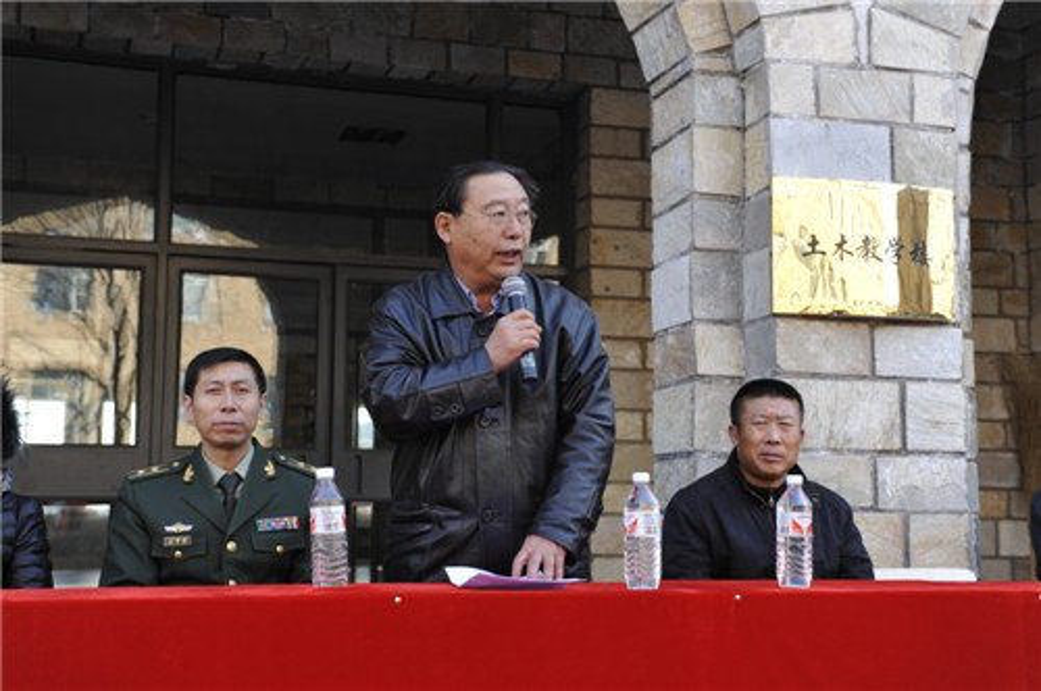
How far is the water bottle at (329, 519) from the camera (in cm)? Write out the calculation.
Edges: (326, 466), (331, 586)
Real size ≈ 22.8 cm
Apparent size = sqrt((331 - 326)^2 + (586 - 466)^2) = 120 px
Focal length ≈ 1500 px
Depth = focal length * real size / apparent size = 1500 * 22.8 / 120 = 285.0 cm
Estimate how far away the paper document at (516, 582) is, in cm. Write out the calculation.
Edges: (445, 569), (584, 582)
Real size ≈ 27.9 cm
Apparent size = sqrt((584 - 445)^2 + (582 - 569)^2) = 140 px
Depth = focal length * real size / apparent size = 1500 * 27.9 / 140 = 298.9 cm
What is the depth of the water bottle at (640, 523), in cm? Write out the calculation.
Edges: (642, 471), (642, 590)
Real size ≈ 22.9 cm
Apparent size = 590 - 471 = 119 px
Depth = focal length * real size / apparent size = 1500 * 22.9 / 119 = 288.7 cm
